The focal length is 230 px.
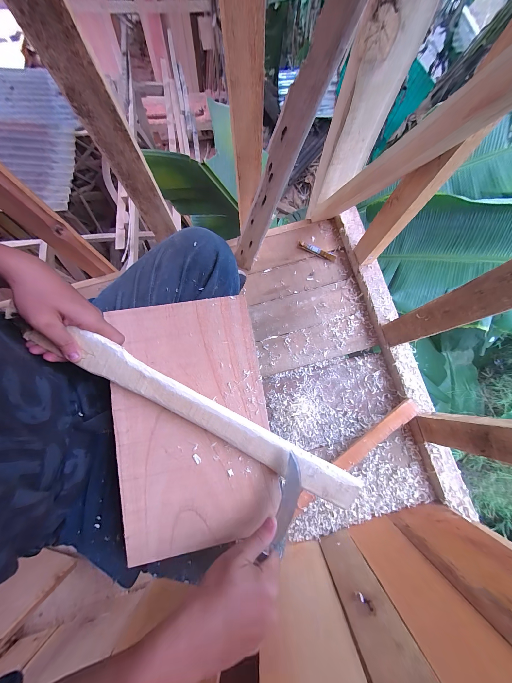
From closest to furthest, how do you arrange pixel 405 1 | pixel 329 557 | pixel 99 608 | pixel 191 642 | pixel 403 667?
pixel 191 642 → pixel 403 667 → pixel 405 1 → pixel 329 557 → pixel 99 608

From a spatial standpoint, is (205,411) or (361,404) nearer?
(205,411)

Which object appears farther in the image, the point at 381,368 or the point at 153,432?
the point at 381,368

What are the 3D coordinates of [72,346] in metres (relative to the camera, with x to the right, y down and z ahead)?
(-0.226, 0.007, 0.288)

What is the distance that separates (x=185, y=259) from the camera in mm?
351

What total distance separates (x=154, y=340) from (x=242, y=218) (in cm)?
39.0

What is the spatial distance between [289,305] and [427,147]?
35.8 cm

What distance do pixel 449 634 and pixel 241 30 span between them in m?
0.742

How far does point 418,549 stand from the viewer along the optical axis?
37.2cm

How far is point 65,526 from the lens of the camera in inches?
13.71

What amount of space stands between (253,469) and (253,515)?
0.056 m

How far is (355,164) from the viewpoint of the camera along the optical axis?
0.508 metres

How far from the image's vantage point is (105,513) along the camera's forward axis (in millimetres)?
347

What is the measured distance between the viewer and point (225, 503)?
12.34 inches

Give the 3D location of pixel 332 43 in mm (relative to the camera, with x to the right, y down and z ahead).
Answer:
(84, -324, 255)

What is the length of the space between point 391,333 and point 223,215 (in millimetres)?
832

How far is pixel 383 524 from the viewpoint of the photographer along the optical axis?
45.2 centimetres

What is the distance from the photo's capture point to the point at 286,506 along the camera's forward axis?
0.286 metres

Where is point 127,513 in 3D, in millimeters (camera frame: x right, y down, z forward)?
(-166, 221, 302)

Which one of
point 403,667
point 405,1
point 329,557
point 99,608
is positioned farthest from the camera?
point 99,608

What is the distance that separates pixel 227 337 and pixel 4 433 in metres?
0.249

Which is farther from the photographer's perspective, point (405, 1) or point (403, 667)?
point (405, 1)

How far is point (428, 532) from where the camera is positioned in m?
0.400
